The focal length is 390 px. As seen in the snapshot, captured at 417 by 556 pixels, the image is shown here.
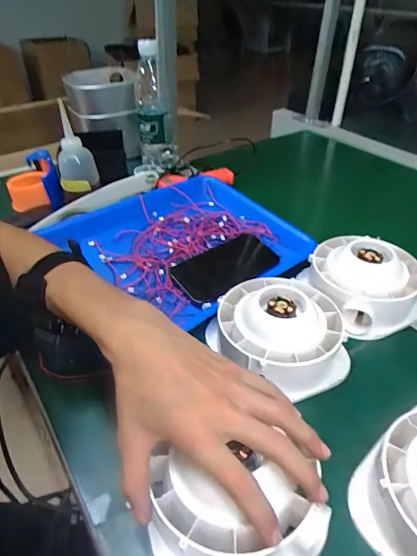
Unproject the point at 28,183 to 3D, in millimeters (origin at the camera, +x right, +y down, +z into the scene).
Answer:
(-309, -163, 673)

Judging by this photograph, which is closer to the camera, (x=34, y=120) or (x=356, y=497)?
(x=356, y=497)

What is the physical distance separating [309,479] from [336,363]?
0.542 feet

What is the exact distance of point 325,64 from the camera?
3.273 feet

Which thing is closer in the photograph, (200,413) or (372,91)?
(200,413)

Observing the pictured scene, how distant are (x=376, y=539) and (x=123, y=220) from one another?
471 mm

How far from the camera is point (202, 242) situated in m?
0.563

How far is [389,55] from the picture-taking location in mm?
1028

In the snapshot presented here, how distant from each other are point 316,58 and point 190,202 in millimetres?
621

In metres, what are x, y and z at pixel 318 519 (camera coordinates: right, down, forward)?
(0.076, 0.167, 0.270)

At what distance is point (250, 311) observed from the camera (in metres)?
0.401

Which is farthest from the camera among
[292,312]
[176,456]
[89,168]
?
[89,168]

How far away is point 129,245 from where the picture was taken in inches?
21.41

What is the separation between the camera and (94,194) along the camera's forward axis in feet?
2.121

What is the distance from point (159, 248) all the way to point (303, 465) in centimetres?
35.6

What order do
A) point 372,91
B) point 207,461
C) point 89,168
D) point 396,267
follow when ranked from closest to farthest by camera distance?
point 207,461, point 396,267, point 89,168, point 372,91

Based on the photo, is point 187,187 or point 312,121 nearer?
point 187,187

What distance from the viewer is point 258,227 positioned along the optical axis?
596 mm

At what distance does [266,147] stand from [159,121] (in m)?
0.419

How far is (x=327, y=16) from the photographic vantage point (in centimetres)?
88.9

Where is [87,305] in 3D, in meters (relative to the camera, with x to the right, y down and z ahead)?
(-0.096, 0.022, 0.310)

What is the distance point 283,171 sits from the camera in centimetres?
107.6

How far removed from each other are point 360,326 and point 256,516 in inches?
10.71
